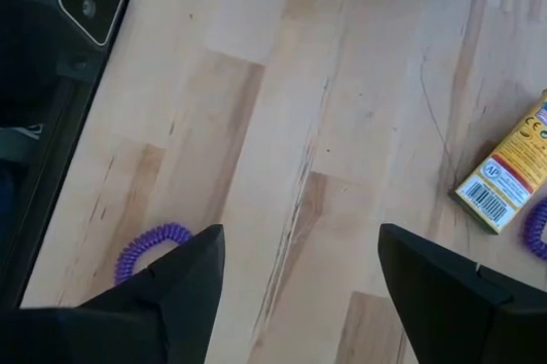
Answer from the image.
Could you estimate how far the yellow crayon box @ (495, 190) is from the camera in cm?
20.1 centimetres
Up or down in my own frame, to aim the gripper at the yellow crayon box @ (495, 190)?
Down
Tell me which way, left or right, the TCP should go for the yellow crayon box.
Right
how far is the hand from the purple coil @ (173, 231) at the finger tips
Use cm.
10.8 centimetres
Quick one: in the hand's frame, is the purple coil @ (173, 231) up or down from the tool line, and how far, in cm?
4.0 centimetres down
